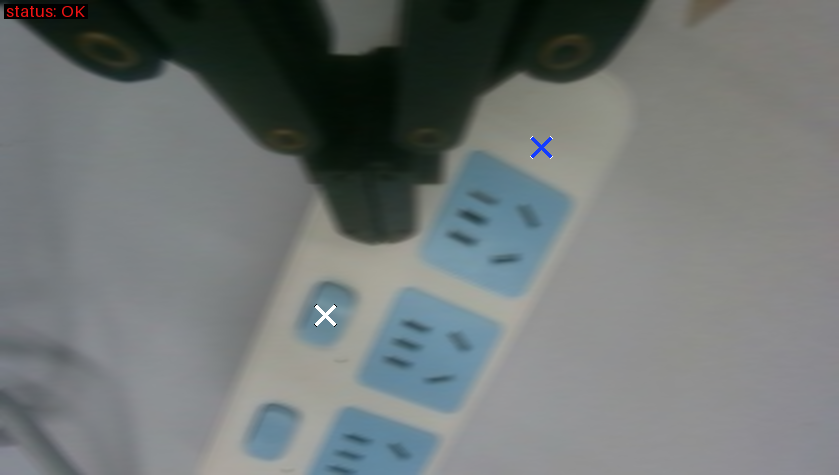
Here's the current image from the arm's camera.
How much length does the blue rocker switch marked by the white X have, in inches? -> 0.7
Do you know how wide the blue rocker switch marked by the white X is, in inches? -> 0.5
